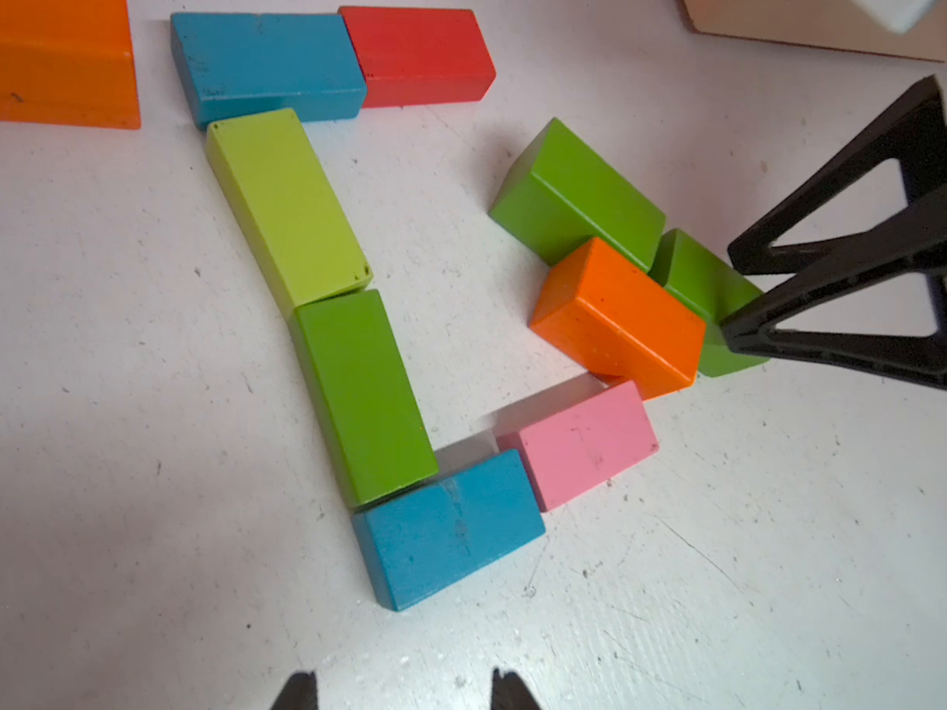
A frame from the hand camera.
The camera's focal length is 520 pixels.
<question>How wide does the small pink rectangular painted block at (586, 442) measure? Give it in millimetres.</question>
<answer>28 mm</answer>
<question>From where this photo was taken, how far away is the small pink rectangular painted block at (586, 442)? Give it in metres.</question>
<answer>0.190 m</answer>
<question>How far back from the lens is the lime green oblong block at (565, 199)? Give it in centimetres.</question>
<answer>19.2 cm</answer>
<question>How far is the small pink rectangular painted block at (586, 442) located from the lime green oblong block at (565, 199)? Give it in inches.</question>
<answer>3.3 in</answer>
